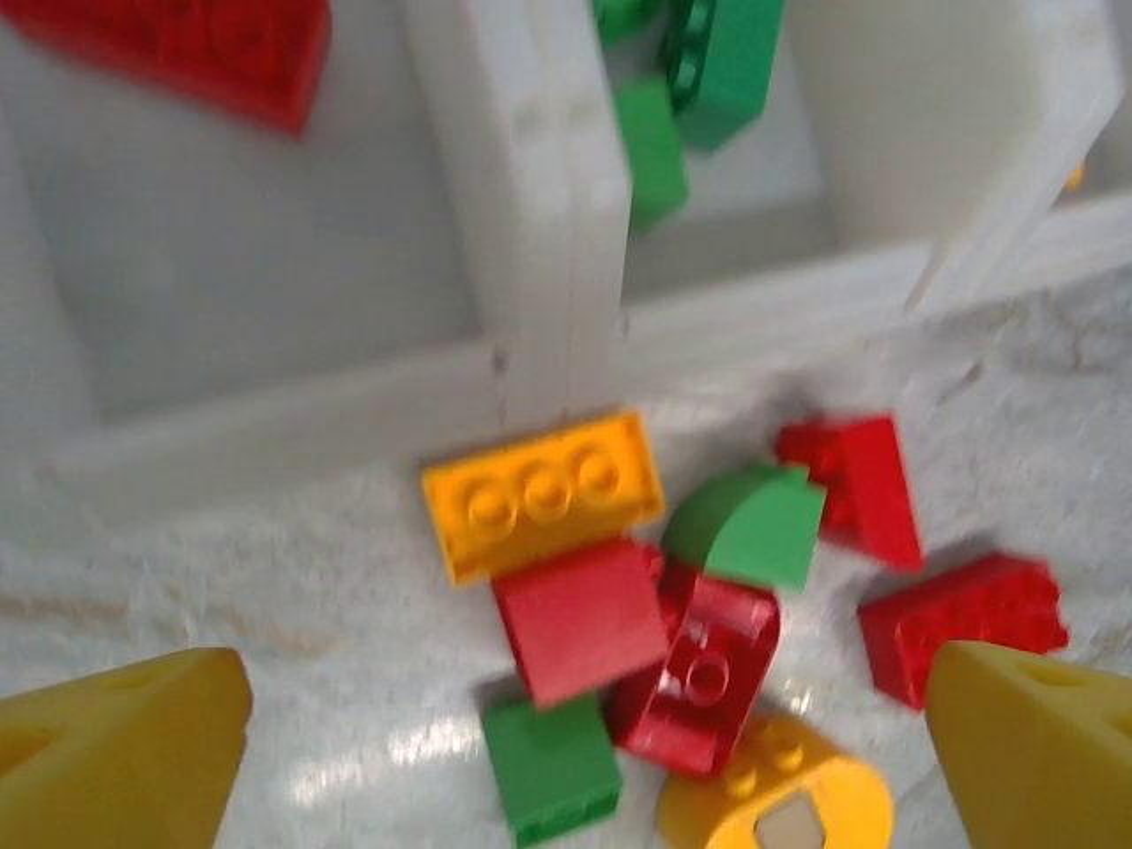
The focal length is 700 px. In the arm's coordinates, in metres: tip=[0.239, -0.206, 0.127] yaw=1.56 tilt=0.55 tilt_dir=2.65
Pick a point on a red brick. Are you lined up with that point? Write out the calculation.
Red brick: at (195, 45)
Where the gripper would land: (484, 569)
Error right in the image ≈ -0.070 m
Error up in the image ≈ 0.125 m
Image right, in the arm's axes = (cos(yaw), sin(yaw)) = (cos(1.56), sin(1.56)) = (0.011, 1.000)
Image up, in the arm's axes = (-sin(yaw), cos(yaw)) = (-1.000, 0.011)
Move = error right · image right + error up · image up = -0.070 · (0.011, 1.000) + 0.125 · (-1.000, 0.011) = (-0.126, -0.069) m
New position = tip + move = (0.239, -0.206) + (-0.126, -0.069) = (0.113, -0.275) m
Distance to move = √((-0.126)² + (-0.069)²) = 0.144 m
Lined up (within 0.02 m)? 0.144 ≥ 0.02, so no
